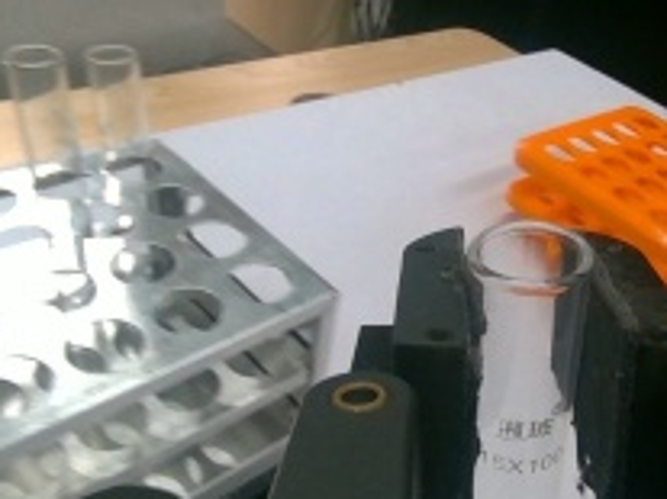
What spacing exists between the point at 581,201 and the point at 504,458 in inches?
10.54

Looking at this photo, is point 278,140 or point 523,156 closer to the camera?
point 523,156

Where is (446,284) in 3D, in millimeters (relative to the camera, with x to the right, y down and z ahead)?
(15, 5, 92)

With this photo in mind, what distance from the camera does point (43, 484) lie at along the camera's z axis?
0.604ft

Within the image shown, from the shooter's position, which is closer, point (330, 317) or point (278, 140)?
point (330, 317)

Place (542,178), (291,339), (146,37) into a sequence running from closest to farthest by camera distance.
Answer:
(291,339)
(542,178)
(146,37)

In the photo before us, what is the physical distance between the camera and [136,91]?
234 mm

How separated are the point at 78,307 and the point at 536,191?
0.26m

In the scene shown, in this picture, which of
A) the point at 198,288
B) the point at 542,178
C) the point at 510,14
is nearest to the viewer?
the point at 198,288

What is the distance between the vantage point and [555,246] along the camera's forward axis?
9.6cm

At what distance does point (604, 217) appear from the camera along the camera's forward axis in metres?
0.33

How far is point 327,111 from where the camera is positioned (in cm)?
46.3

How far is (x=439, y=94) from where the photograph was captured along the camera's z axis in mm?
507

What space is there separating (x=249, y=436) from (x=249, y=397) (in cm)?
2.2

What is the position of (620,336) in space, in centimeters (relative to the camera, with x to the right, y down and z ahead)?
(3.3, 1.0, 7.7)

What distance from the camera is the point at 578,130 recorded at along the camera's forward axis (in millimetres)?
384

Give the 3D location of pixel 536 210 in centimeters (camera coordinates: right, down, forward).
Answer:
(10.9, -2.1, 36.4)

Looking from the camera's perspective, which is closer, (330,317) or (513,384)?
(513,384)

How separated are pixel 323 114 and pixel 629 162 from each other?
196mm

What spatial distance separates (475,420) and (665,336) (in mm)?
26

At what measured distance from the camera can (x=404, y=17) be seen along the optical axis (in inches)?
59.14

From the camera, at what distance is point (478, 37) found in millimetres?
674

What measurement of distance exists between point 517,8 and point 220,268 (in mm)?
1342
